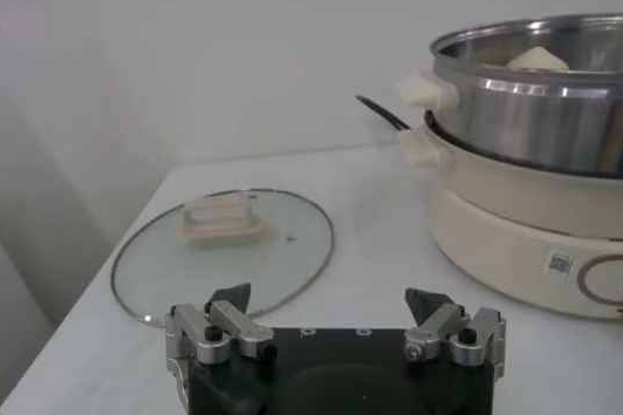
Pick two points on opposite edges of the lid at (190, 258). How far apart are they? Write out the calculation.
Real span ≈ 27.9 cm
Edge pixels: (113, 267), (333, 244)
Span in the image = √((333 - 113)² + (267 - 244)²) = 221 px
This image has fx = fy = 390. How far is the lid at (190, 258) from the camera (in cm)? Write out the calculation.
Depth = focal length · real span / span in the image = 390 · 27.9 / 221 = 49.2 cm
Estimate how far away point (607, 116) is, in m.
0.256
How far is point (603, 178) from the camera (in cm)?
27.0
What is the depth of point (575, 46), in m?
0.452
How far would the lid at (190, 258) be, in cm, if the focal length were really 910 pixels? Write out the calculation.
Depth = focal length · real span / span in the image = 910 · 27.9 / 221 = 114.9 cm
